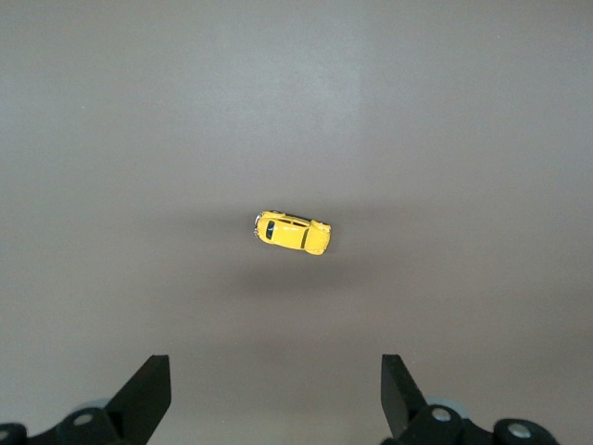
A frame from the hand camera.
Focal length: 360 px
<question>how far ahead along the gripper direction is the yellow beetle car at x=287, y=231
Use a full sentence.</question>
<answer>The forward offset of the yellow beetle car at x=287, y=231 from the gripper's fingertips along the gripper's axis is 13.3 inches.</answer>
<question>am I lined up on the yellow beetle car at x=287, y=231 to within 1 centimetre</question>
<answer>no</answer>
